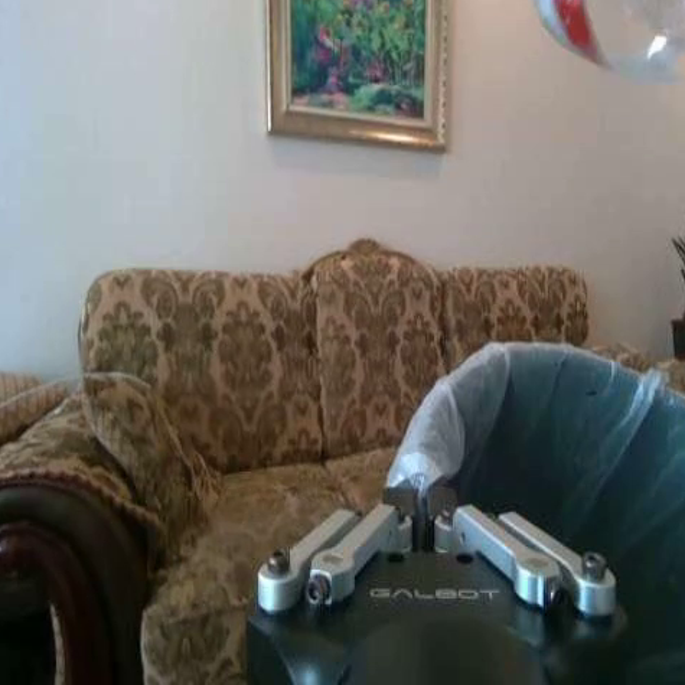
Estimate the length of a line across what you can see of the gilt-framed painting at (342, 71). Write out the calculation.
Actual span ≈ 79.1 cm
Opposite edges: (268, 71), (446, 71)
Span in the image = 446 - 268 = 178 px
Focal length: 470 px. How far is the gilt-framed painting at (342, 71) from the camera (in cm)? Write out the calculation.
Distance from the camera = focal length × actual span / span in the image = 470 × 79.1 / 178 = 208.9 cm
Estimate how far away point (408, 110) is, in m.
2.107
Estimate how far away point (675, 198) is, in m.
2.843
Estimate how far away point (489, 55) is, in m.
2.254
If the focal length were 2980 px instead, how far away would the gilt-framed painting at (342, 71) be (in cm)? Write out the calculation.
Distance from the camera = focal length × actual span / span in the image = 2980 × 79.1 / 178 = 1324.3 cm
